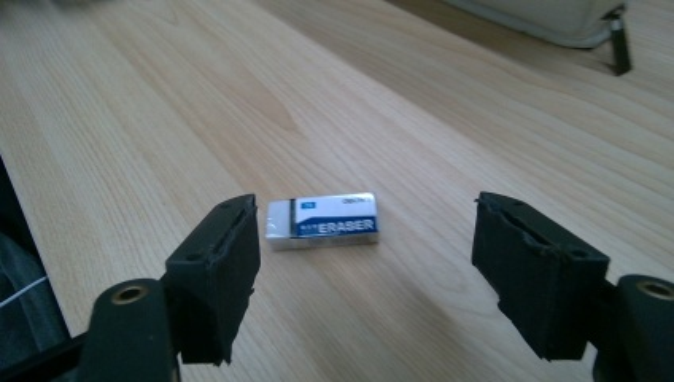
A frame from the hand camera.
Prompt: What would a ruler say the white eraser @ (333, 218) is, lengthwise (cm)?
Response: 4.2 centimeters.

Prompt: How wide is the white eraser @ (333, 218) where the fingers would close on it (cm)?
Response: 1.9 centimeters.

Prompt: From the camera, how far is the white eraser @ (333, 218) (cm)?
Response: 13.4 centimeters.

